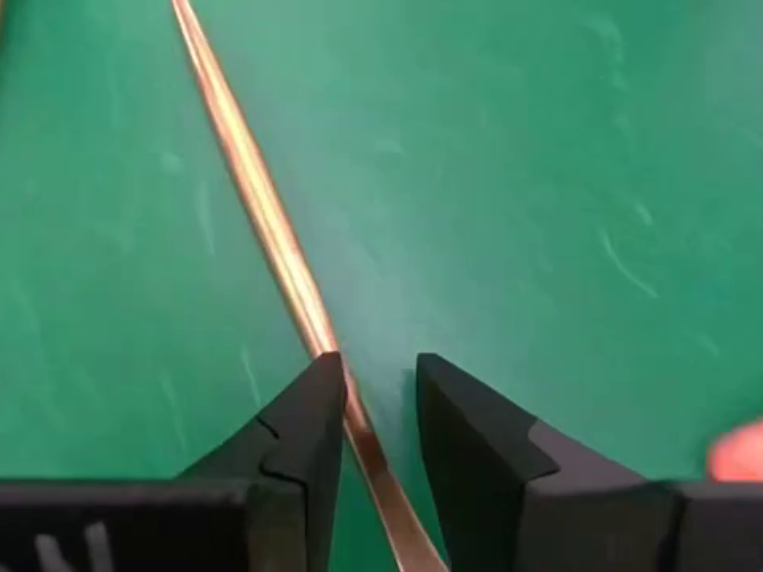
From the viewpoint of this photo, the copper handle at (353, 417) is 0.10 metres away.
